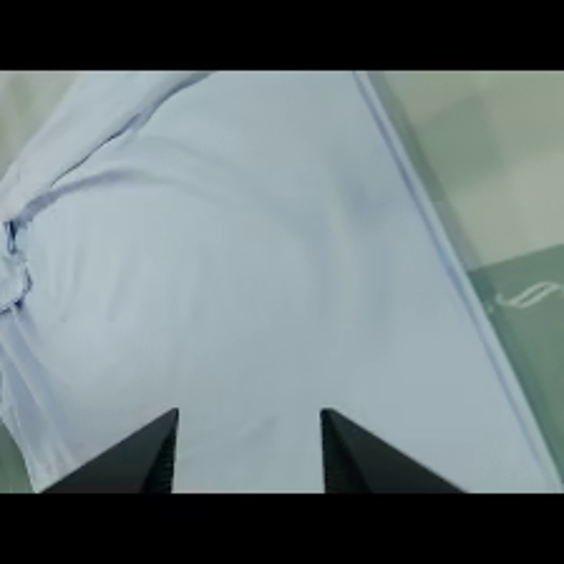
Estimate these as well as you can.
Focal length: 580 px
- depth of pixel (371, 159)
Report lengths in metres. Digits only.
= 0.313
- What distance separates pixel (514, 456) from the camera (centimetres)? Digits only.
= 27.9
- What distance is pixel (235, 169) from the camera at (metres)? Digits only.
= 0.388
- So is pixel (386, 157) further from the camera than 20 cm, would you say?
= Yes
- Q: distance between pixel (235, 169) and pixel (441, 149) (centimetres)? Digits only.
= 14.8
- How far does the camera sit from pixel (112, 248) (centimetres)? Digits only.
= 50.1
